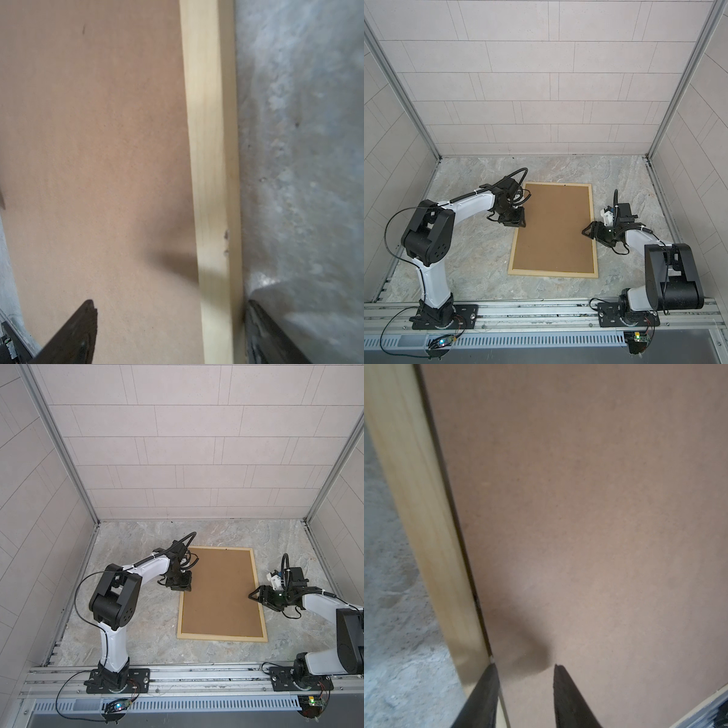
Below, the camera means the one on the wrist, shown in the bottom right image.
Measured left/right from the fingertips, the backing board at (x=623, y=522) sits five centimetres to the right.
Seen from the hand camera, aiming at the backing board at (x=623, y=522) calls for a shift up.
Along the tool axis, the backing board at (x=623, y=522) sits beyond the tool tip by three centimetres.
